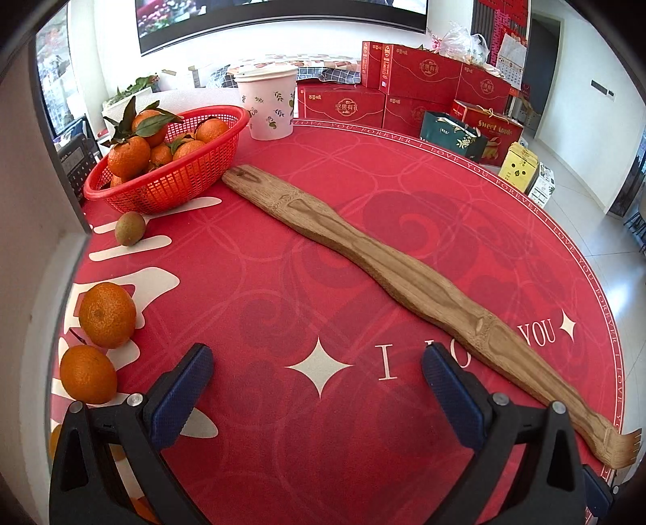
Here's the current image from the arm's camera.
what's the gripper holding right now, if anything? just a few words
nothing, it's open and empty
I want to know how far the brown kiwi @ column 130, row 228 is from the camera.
14.7 centimetres.
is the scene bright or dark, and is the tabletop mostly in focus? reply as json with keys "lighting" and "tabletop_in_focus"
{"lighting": "bright", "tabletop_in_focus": true}
Out of the floral paper cup @ column 268, row 106 and the long wooden back scratcher @ column 404, row 278, which is closer in?
The long wooden back scratcher.
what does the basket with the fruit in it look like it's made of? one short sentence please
it looks like it's made of plastic.
